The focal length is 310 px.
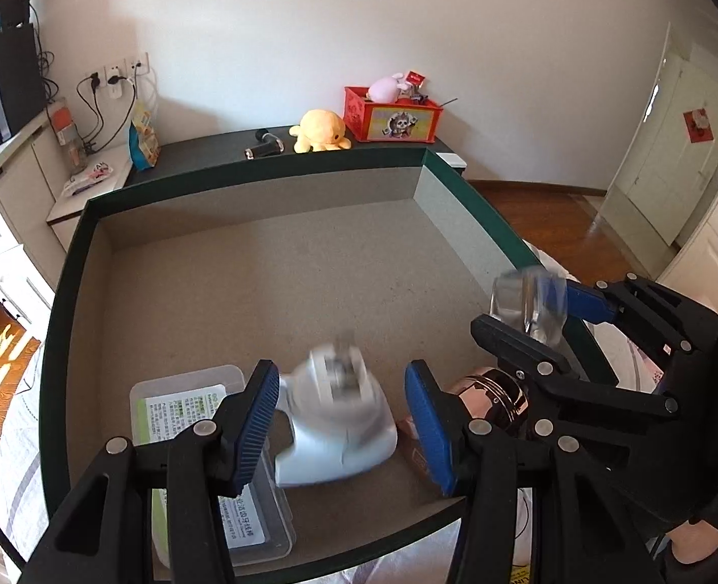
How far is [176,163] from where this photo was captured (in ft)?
2.739

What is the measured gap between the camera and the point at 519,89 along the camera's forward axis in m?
1.232

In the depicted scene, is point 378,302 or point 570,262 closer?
point 378,302

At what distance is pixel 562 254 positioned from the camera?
1520mm

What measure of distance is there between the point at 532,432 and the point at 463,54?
59.12 inches

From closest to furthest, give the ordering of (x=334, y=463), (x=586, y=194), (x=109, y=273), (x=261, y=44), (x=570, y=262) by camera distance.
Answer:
(x=334, y=463), (x=109, y=273), (x=261, y=44), (x=570, y=262), (x=586, y=194)

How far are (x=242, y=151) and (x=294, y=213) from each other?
0.834 m

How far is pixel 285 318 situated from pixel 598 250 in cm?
225.9

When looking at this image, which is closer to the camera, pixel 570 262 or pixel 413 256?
pixel 413 256

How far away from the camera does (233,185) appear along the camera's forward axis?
20.4cm

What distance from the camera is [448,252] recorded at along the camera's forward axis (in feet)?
0.808

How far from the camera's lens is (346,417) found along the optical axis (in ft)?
0.338

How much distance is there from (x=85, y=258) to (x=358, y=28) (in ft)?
3.926

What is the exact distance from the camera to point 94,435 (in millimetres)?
102

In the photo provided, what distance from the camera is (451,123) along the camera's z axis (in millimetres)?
1311

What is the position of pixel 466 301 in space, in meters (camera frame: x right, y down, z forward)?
(0.078, 0.007, 0.217)

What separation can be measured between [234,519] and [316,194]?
22.3cm

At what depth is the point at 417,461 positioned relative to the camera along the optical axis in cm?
13.7

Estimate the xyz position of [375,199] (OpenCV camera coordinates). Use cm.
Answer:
(1.5, -8.0, 26.3)

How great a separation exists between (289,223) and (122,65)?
3.596 ft

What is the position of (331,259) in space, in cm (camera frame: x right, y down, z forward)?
(-2.0, -2.4, 22.3)

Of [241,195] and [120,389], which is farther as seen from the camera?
[241,195]

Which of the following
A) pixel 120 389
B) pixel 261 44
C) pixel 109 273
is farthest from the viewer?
pixel 261 44
